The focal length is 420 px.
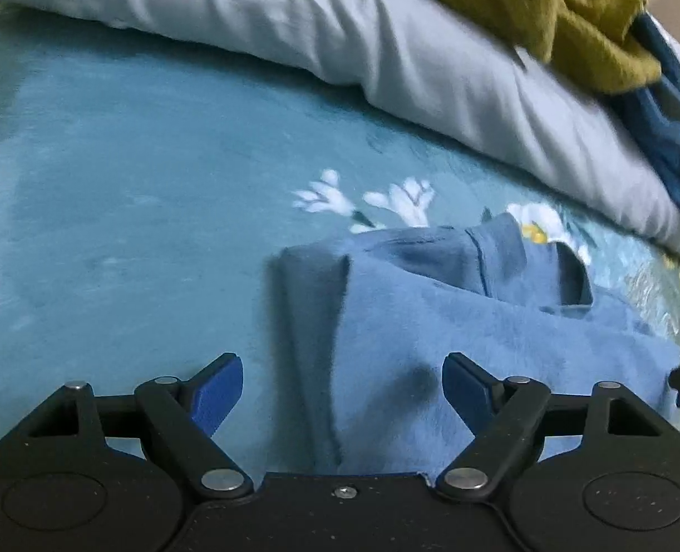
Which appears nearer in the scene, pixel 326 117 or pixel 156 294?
pixel 156 294

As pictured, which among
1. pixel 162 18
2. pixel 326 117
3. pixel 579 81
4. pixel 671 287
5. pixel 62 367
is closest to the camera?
pixel 62 367

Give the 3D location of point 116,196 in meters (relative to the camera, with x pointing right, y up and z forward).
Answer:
(-0.109, 0.038, 0.179)

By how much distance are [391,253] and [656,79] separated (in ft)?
1.039

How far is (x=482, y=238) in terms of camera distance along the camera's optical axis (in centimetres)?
21.9

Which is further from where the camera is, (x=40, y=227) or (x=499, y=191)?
(x=499, y=191)

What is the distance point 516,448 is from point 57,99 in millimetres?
255

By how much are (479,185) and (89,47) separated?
0.904ft

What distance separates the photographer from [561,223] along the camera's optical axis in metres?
0.300

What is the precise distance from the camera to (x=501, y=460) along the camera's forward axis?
0.065 m

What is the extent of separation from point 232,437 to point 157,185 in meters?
0.124

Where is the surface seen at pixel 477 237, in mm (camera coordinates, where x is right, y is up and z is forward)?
(74, 21, 218)

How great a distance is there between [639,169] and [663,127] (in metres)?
0.049

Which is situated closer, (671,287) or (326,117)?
(326,117)

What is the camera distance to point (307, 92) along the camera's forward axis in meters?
0.242

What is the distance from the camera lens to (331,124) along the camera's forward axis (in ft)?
0.793

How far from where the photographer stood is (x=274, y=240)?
206mm

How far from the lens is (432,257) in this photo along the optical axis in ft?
0.685

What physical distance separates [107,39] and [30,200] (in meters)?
0.116

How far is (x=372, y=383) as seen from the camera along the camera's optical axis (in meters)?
0.157

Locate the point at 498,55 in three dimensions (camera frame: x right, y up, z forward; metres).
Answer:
(0.106, 0.146, 0.235)

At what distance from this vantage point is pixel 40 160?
0.546ft

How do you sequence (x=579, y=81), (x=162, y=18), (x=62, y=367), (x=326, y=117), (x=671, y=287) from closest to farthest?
(x=62, y=367) → (x=162, y=18) → (x=326, y=117) → (x=579, y=81) → (x=671, y=287)
